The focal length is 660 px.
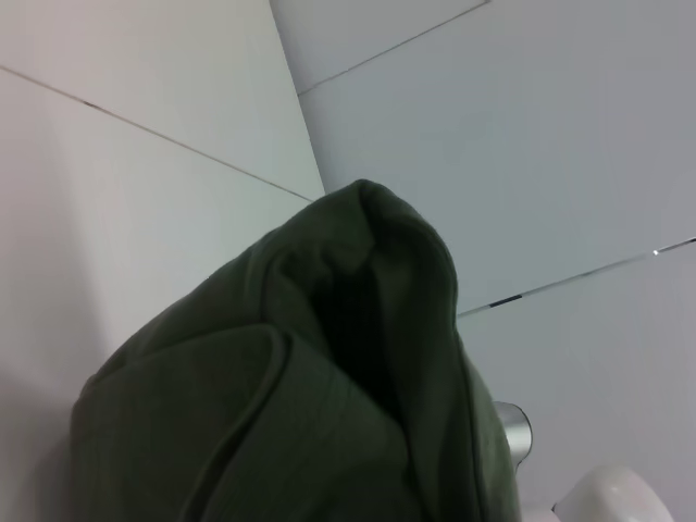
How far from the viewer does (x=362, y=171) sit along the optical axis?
90.2 cm

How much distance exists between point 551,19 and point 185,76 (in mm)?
453

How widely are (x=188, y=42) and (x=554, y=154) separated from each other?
0.438 meters

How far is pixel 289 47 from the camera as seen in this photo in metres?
0.960

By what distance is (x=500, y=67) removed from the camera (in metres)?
0.830

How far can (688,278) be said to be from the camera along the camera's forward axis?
0.739 metres

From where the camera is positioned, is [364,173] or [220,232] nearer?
[220,232]

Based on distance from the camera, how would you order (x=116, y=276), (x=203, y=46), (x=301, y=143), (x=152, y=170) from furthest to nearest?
(x=301, y=143), (x=203, y=46), (x=152, y=170), (x=116, y=276)

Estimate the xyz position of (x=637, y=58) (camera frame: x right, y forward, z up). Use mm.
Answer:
(341, 769, 238)

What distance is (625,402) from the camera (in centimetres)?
75.7

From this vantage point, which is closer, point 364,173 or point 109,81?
point 109,81

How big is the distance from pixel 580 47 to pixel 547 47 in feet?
0.123

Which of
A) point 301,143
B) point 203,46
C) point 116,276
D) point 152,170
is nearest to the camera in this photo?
point 116,276

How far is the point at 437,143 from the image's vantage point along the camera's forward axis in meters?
0.859

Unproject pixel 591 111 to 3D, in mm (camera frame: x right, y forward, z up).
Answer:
(294, 786, 180)

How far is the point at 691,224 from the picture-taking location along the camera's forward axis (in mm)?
740

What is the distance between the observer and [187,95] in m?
0.631

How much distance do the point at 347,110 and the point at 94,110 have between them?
1.581ft

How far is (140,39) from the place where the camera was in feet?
1.919

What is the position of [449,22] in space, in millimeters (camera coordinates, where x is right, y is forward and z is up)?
(140, 858, 312)

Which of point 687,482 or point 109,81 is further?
point 687,482

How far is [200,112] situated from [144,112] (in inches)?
4.00

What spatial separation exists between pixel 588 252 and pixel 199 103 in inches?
18.47
